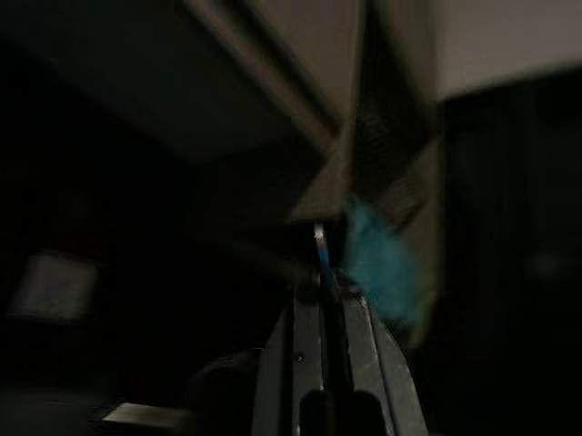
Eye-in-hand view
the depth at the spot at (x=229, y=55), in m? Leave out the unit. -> 0.33
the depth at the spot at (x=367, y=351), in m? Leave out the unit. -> 0.08
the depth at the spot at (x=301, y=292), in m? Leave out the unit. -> 0.10
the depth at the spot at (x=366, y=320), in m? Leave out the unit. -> 0.09
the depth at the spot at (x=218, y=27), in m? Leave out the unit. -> 0.31
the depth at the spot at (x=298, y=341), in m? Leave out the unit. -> 0.08
